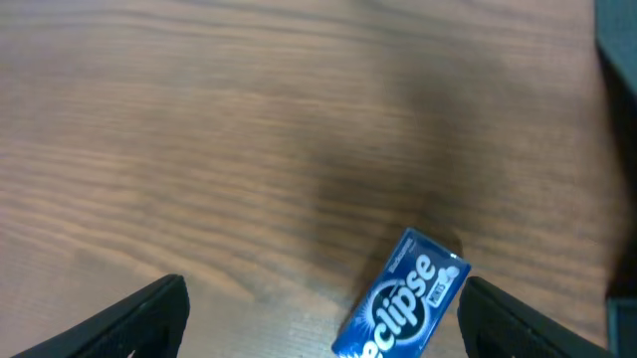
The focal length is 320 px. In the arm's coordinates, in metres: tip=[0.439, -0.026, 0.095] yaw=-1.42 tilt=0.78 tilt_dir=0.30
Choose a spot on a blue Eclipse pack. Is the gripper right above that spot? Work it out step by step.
Blue Eclipse pack: pixel (390, 328)
Spot straight below the gripper: (343, 289)
Error right in the image: about 0.026 m
Error up in the image: about -0.018 m
Image right, in the arm's axes = (cos(yaw), sin(yaw)) = (cos(-1.42), sin(-1.42)) = (0.150, -0.989)
Image up, in the arm's axes = (-sin(yaw), cos(yaw)) = (0.989, 0.150)
Move = error right * image right + error up * image up = 0.026 * (0.150, -0.989) + (-0.018) * (0.989, 0.150) = (-0.014, -0.028) m
Target = tip + move = (0.439, -0.026) + (-0.014, -0.028) = (0.425, -0.054) m
Distance to move = sqrt((-0.014)^2 + (-0.028)^2) = 0.031 m
Lined up (within 0.02 m)? 0.031 >= 0.02, so no
